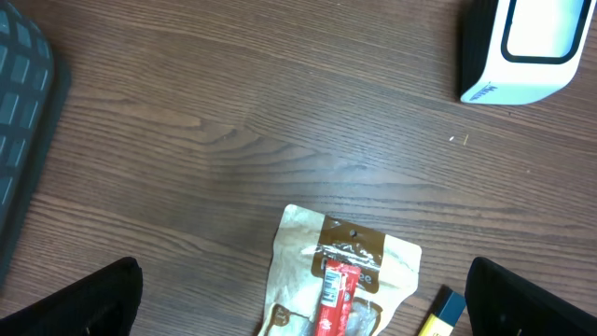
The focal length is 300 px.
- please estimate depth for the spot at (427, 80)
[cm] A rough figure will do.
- 34 cm.
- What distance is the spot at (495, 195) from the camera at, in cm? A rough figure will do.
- It's roughly 34 cm from the lens.
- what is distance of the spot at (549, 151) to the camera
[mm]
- Roughly 339 mm.
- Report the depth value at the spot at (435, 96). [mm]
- About 338 mm from the camera.
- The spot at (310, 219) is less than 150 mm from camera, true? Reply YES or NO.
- NO
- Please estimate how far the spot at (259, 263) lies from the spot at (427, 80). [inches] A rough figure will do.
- Looks like 11 in.
